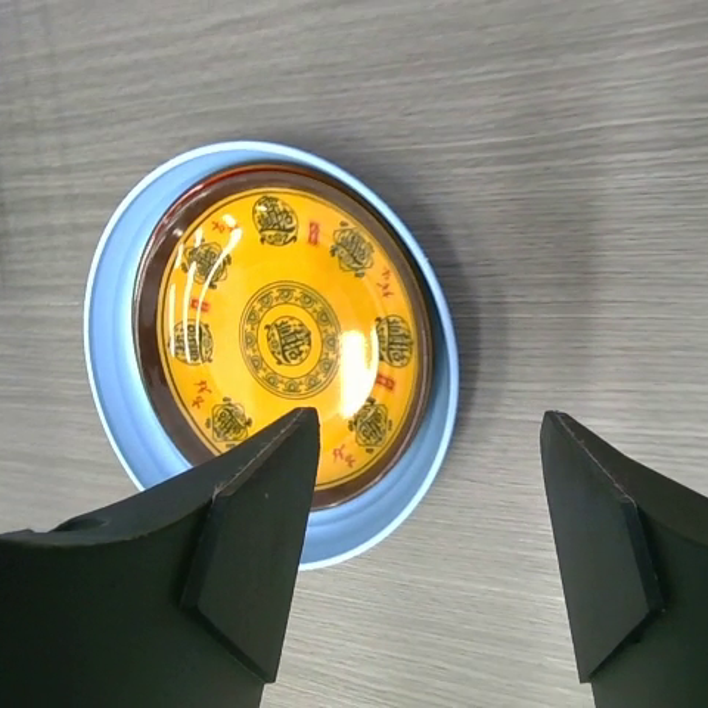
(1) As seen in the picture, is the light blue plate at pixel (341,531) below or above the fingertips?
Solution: below
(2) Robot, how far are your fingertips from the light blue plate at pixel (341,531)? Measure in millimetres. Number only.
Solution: 142
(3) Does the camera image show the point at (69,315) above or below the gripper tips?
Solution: above
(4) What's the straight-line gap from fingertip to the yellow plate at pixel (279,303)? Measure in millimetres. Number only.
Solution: 138
